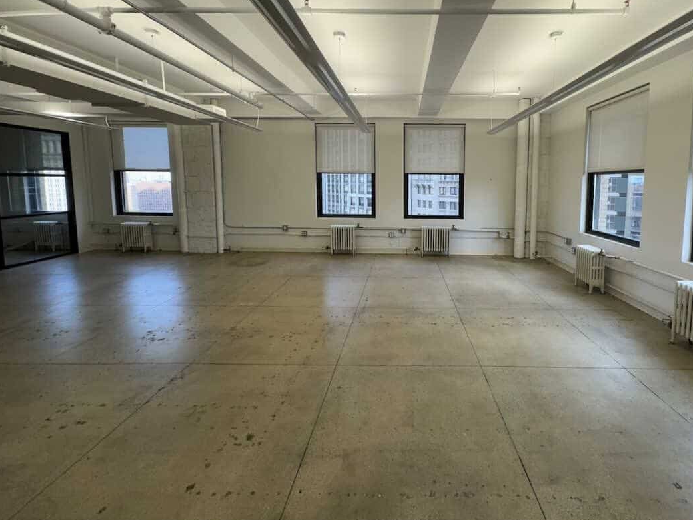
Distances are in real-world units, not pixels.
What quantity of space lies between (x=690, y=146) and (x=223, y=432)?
4950mm

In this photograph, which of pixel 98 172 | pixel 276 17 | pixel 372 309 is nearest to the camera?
pixel 276 17

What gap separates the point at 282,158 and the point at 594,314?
21.8 feet

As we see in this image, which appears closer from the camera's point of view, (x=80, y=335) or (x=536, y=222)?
(x=80, y=335)

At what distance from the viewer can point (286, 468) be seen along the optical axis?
235cm

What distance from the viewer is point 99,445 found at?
2.58 meters

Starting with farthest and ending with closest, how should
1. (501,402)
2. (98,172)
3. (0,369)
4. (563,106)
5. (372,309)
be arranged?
(98,172)
(563,106)
(372,309)
(0,369)
(501,402)

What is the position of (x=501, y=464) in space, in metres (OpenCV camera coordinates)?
(0.83, 1.09, 2.36)

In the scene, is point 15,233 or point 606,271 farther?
point 15,233

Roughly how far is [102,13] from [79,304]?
3594 millimetres

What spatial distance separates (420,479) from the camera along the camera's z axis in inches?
88.6

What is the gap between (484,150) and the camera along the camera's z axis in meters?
8.94

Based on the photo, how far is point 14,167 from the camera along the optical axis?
8.14 metres

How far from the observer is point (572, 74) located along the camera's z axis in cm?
647

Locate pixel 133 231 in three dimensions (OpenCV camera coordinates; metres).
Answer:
(-4.65, -0.64, 9.71)

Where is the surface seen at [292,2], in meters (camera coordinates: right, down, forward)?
(-0.50, -2.36, 4.04)

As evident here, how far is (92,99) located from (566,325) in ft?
19.5

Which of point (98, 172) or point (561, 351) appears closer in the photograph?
point (561, 351)

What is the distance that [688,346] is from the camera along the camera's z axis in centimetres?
406

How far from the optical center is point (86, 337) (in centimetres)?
443

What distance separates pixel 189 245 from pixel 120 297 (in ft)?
12.5

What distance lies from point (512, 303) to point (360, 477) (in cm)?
390

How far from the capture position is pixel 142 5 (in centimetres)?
351
